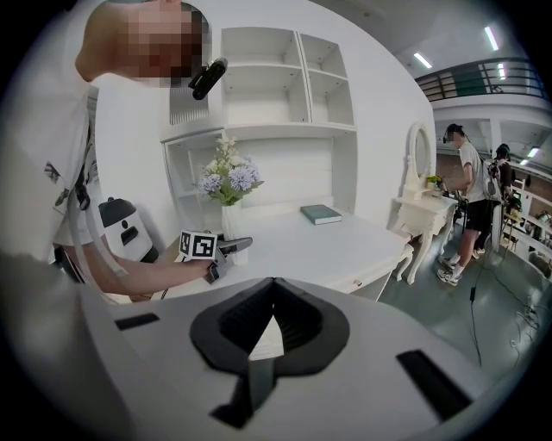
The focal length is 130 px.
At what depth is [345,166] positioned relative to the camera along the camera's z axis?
0.75 m

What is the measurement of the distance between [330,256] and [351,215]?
442 mm

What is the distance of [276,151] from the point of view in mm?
780

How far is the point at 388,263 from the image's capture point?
0.41m

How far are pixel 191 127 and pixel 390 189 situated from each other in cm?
156.4

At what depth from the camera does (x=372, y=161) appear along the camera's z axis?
88.4 cm

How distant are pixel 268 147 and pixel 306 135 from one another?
0.823ft

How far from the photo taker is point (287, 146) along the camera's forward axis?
784mm

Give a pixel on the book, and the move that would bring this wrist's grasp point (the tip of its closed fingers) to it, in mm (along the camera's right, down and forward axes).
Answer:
(321, 213), offset (270, -77, 638)

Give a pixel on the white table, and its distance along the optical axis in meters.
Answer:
(345, 241), 0.519 meters

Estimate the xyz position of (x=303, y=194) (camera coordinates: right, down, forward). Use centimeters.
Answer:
(19.1, -16.5, 91.5)

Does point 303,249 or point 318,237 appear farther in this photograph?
point 318,237

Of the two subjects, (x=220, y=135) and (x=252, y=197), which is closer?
(x=220, y=135)

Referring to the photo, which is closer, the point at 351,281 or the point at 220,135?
the point at 351,281

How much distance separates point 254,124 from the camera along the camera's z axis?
1.596 feet

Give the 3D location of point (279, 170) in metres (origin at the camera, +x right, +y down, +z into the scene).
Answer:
(0.016, -0.309, 0.825)

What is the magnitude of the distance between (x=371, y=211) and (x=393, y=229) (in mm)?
448

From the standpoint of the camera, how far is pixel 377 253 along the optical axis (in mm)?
417

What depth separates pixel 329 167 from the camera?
0.88 metres
